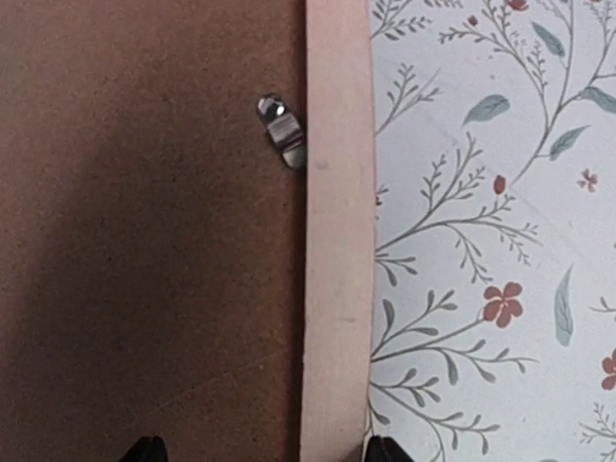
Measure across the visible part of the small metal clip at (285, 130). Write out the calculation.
True size ~ 1.1 cm
Endpoints: (270, 138), (299, 124)
Apparent size = sqrt((299 - 270)**2 + (138 - 124)**2) = 32 px
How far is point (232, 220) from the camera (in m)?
0.132
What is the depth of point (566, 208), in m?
0.142
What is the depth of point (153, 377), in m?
0.133
